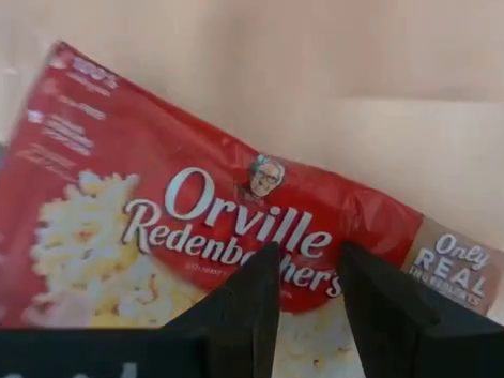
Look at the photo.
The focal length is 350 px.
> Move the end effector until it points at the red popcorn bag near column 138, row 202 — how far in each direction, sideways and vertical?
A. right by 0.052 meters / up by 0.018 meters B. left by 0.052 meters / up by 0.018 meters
B.
